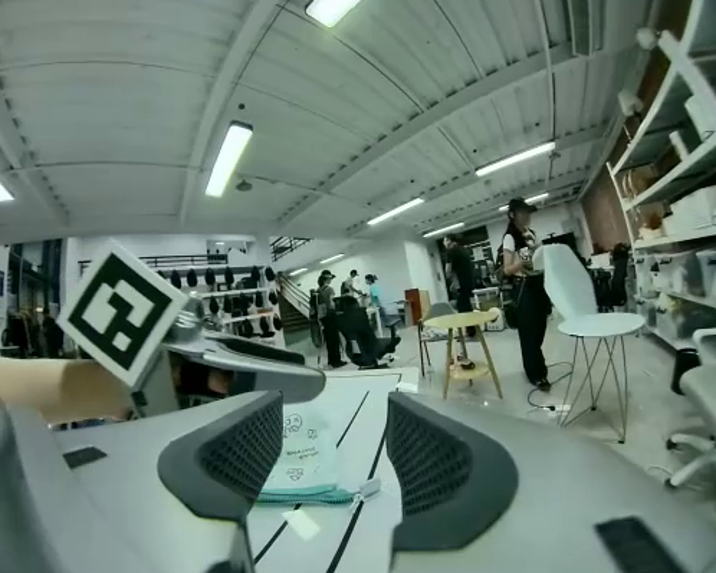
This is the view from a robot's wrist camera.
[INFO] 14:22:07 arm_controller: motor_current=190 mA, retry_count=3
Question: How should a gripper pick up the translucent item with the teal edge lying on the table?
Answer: Pinch it gently by its teal edge and lift slowly, since it looks thin and flexible.

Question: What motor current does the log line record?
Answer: 190 mA

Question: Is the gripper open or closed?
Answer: The gripper is open, with a clear gap between its two dark jaws.

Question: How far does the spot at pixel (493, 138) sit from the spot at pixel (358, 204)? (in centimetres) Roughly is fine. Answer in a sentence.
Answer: As the crow flies, the spot at pixel (358, 204) to the spot at pixel (493, 138) is 255cm.

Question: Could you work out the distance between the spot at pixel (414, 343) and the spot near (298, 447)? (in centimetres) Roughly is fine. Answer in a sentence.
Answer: distance from the spot at pixel (414, 343) to the spot near (298, 447) is roughly 360cm

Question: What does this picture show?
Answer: A gripper is poised over a white surface in a busy indoor workspace with people, chairs, tables and shelves in the background.

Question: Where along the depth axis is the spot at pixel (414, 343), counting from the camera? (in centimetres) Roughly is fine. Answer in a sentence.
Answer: The spot at pixel (414, 343) has a depth from the camera of 368cm.

